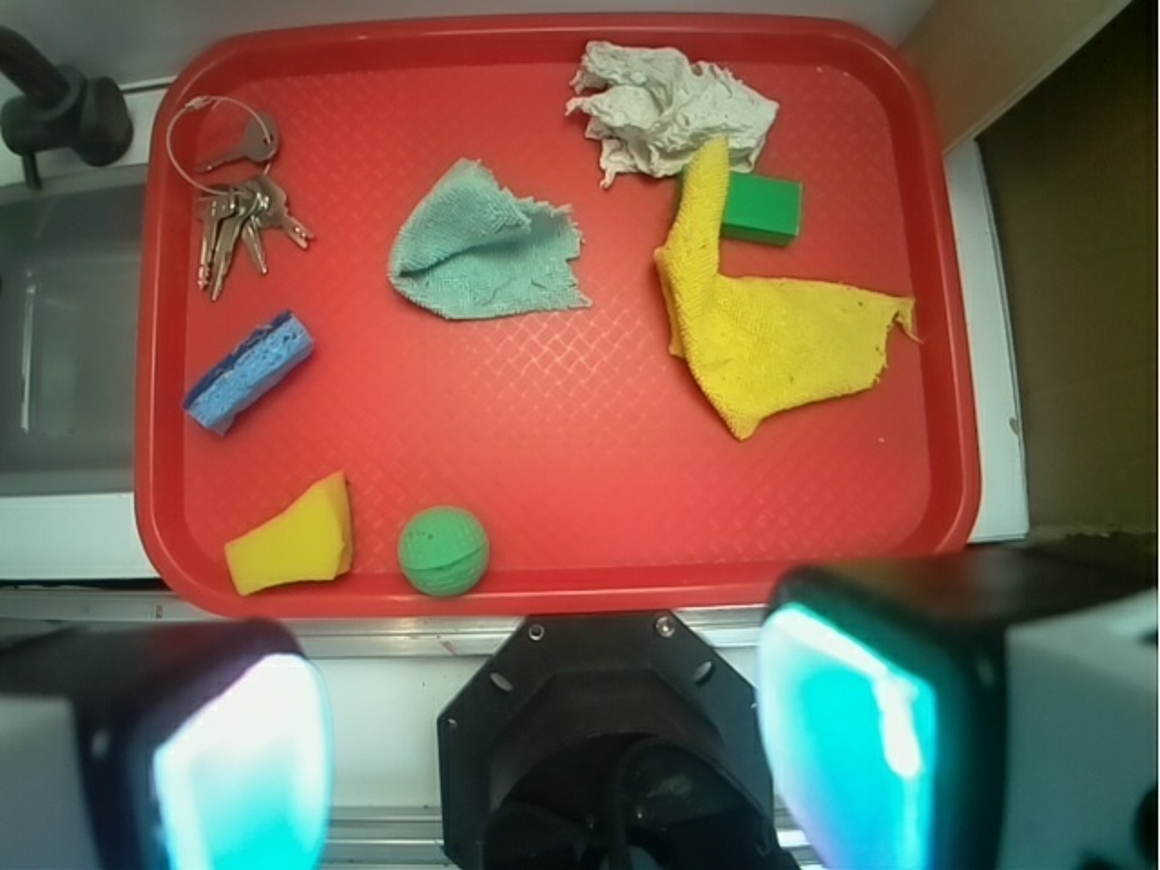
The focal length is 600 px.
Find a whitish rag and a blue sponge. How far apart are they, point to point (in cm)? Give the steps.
Whitish rag: pixel (666, 107), depth ≈ 28.4 cm
Blue sponge: pixel (247, 368), depth ≈ 27.5 cm
Difference across the image ≈ 23.6 cm
Depth difference = 28.4 − 27.5 = 0.9 cm
Distance = √(difference across the image² + depth difference²) = √(23.6² + 0.9²) = 23.6 cm
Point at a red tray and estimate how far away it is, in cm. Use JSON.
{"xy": [546, 490], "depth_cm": 29.0}
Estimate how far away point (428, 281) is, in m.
0.291
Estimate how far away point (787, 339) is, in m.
0.280
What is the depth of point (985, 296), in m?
0.308
